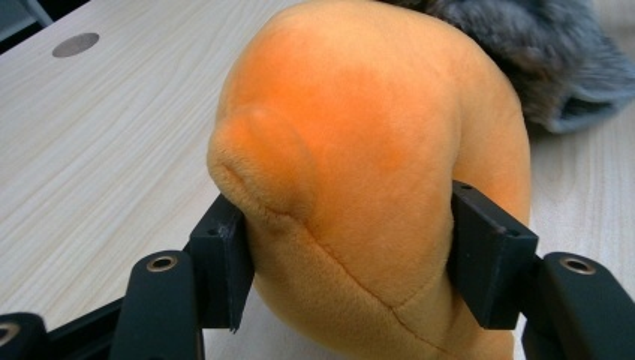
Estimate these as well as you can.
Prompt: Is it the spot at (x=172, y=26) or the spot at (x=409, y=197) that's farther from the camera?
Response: The spot at (x=172, y=26) sits farther back.

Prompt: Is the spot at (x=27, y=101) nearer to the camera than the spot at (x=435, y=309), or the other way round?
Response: Closer: the spot at (x=435, y=309)

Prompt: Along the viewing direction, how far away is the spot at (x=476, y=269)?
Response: Approximately 2.9 inches.

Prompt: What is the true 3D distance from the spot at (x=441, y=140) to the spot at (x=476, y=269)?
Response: Close to 1.2 inches.

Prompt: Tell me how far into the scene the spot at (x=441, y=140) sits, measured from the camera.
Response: Maybe 3.1 inches.

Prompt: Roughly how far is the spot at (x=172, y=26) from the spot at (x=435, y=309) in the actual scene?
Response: roughly 14.9 inches

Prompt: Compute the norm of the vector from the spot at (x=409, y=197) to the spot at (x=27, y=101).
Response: approx 14.3 inches

